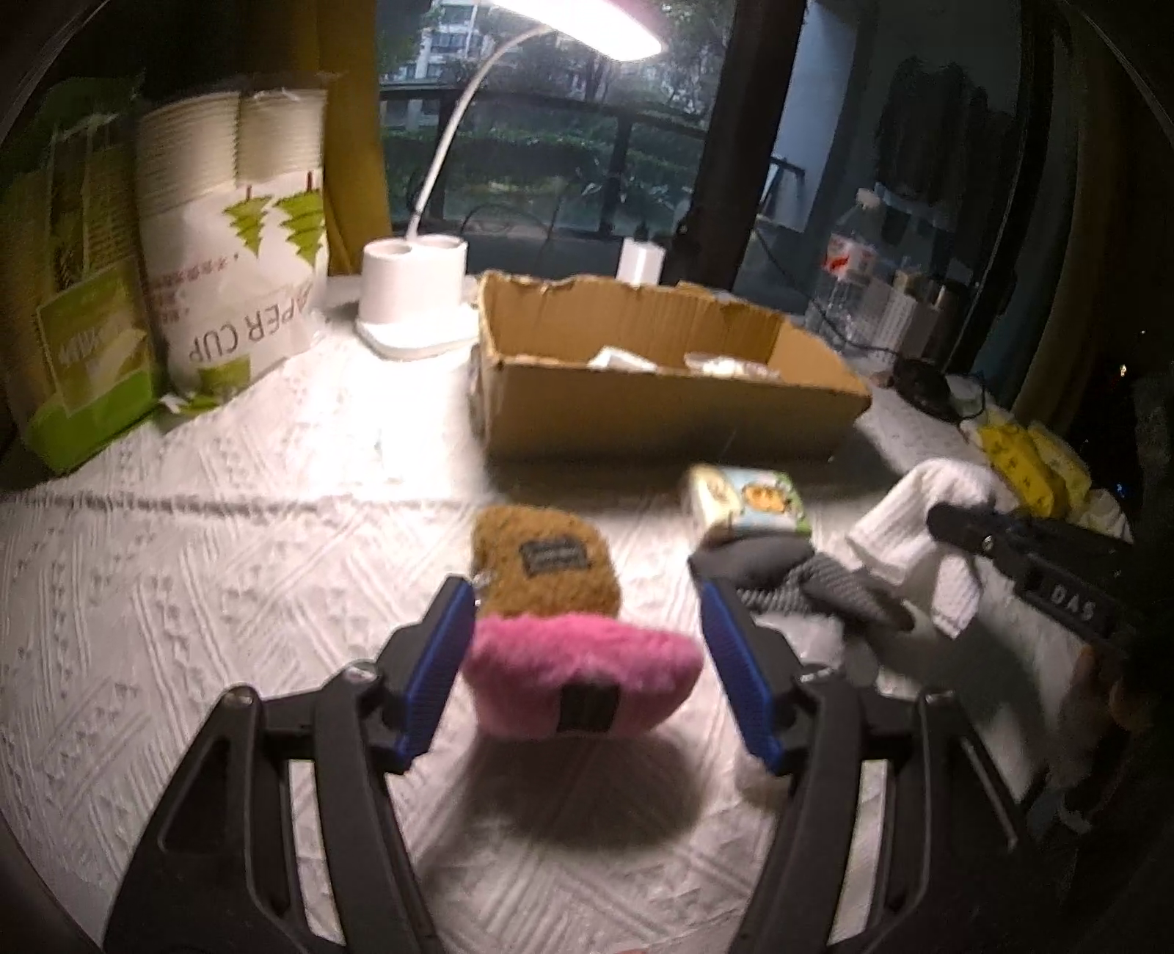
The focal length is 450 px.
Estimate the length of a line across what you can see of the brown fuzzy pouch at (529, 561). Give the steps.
True size ~ 5.5 cm
Endpoints: (473, 561), (610, 561)
Size in the image = 610 - 473 = 137 px
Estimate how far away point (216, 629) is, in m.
0.130
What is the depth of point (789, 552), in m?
0.194
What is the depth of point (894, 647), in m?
0.185
